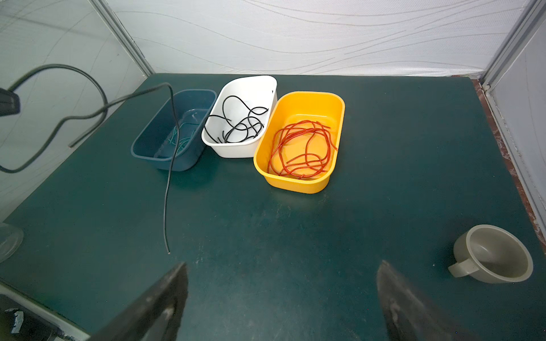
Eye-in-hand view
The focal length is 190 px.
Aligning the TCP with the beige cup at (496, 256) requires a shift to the right.
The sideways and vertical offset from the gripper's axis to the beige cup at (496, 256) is 308 mm right and 145 mm down.
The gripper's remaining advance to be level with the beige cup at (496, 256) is 121 mm.
